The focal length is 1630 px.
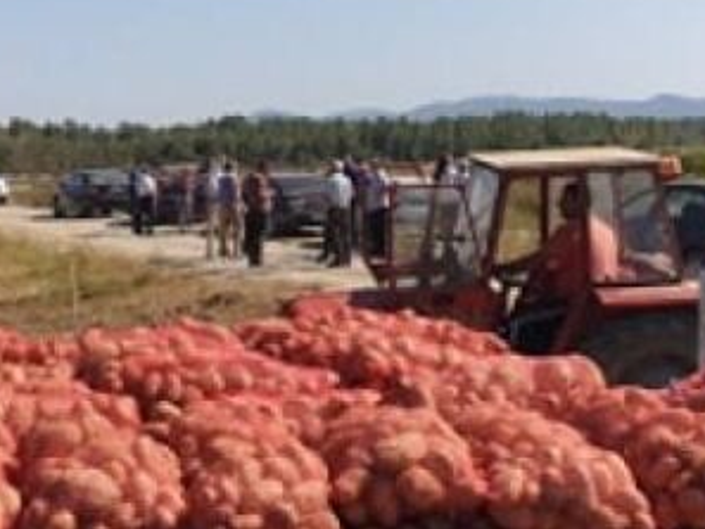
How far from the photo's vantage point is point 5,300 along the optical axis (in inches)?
989

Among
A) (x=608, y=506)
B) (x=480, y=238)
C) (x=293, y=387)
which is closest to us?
(x=608, y=506)

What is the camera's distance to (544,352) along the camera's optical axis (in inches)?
369

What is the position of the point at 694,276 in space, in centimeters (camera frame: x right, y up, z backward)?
(226, -8, -1075)

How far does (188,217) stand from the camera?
38.8 meters

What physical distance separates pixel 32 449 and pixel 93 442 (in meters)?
0.14

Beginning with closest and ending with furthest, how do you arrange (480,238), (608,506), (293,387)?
1. (608,506)
2. (293,387)
3. (480,238)

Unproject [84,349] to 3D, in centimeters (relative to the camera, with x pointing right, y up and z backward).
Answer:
(-70, -22, -431)

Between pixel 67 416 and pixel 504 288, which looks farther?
pixel 504 288

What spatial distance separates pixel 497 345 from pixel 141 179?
35.1 meters

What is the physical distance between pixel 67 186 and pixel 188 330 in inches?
1880

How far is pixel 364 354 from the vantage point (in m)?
4.25

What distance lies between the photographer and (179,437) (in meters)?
3.19

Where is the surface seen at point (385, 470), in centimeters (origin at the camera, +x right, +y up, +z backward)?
(6, -38, -302)

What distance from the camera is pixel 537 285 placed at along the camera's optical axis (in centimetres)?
943

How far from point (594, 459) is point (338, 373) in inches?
48.7

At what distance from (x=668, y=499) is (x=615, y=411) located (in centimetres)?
32

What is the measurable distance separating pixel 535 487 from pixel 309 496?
0.42m

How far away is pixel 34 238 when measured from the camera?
128ft

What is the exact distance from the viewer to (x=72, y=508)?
2.84 meters

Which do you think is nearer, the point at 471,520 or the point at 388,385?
the point at 471,520

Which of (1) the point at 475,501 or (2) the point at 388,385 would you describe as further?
(2) the point at 388,385

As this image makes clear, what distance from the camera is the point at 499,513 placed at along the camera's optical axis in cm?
302
